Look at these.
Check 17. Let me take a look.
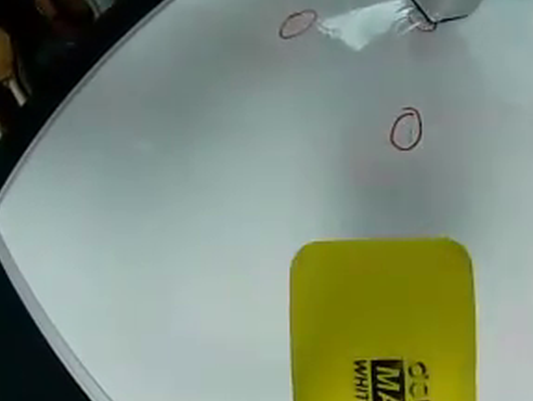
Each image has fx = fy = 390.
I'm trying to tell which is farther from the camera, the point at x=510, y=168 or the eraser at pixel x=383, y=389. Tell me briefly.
It's the point at x=510, y=168.
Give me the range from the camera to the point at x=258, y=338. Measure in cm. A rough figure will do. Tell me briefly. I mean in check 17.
Estimated at 28 cm.
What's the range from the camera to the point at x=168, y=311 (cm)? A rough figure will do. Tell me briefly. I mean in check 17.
30 cm or so.
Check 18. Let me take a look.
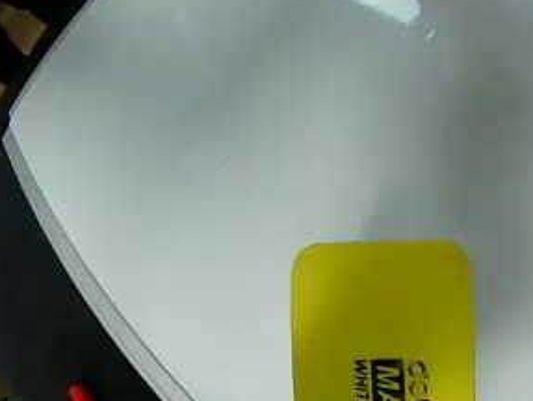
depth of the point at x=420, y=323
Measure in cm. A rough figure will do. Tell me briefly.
8 cm or so.
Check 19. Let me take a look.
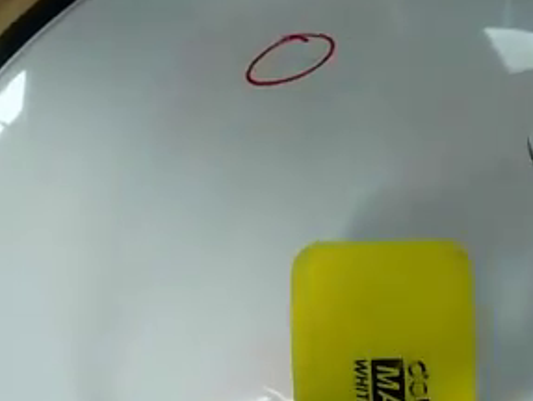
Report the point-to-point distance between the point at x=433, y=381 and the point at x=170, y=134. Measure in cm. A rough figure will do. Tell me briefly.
Approximately 16 cm.
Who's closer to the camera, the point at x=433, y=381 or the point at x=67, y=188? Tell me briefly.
The point at x=433, y=381 is in front.
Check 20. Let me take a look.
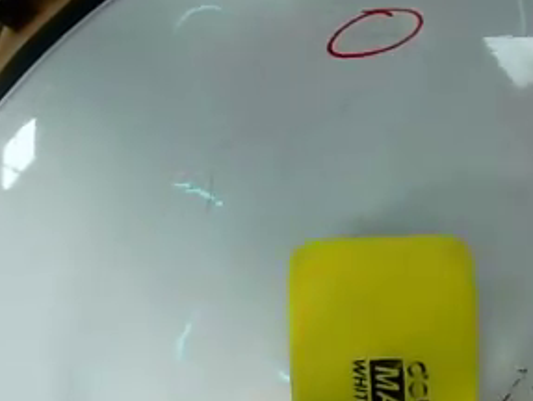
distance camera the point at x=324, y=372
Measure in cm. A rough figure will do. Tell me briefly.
Roughly 9 cm.
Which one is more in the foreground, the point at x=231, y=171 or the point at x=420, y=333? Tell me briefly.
The point at x=420, y=333.
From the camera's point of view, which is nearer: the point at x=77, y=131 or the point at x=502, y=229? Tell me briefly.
The point at x=502, y=229 is closest.
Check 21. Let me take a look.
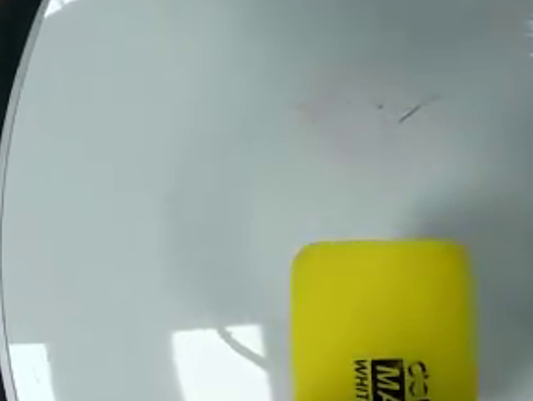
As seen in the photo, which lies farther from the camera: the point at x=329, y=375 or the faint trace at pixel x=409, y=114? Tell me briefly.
I'd go with the faint trace at pixel x=409, y=114.
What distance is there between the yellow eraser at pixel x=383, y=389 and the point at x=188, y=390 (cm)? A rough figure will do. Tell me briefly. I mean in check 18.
They're about 16 cm apart.
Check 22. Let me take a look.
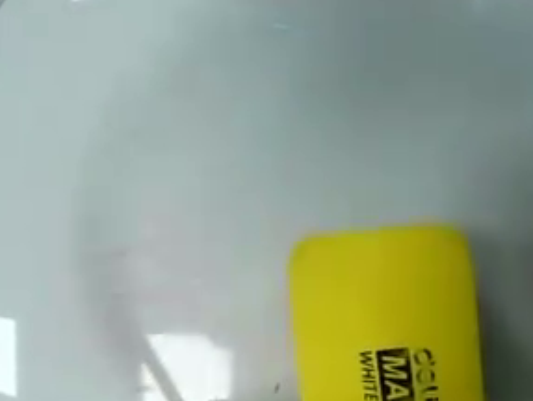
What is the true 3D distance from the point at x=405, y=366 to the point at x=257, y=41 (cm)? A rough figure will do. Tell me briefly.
14 cm
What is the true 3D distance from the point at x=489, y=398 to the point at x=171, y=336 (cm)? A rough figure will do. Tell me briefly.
Around 11 cm.
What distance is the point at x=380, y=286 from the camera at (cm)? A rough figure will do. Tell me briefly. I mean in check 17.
I'd estimate 9 cm.
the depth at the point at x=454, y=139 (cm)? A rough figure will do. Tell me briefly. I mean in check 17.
Looks like 29 cm.
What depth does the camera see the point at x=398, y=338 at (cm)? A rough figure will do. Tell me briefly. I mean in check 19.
The camera is 8 cm from the point at x=398, y=338.
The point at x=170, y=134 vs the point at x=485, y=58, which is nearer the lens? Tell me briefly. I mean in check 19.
The point at x=485, y=58 is the nearer one.
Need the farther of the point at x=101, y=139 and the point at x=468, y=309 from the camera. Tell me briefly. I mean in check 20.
The point at x=101, y=139, by depth.
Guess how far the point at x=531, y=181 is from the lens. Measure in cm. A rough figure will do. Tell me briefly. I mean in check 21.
About 18 cm from the camera.
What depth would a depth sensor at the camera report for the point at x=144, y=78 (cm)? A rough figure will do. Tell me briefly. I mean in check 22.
Roughly 18 cm from the viewpoint.
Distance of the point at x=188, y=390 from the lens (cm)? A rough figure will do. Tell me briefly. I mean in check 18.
21 cm from the camera.
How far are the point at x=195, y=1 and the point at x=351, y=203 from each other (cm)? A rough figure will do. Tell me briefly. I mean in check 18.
About 22 cm, straight-line.
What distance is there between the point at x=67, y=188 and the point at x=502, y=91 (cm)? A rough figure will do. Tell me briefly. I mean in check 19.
Around 22 cm, point to point.
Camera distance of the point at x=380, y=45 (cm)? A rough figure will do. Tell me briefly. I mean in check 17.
Roughly 33 cm from the viewpoint.
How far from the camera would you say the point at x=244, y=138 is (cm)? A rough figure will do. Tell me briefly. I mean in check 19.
I'd say 17 cm.
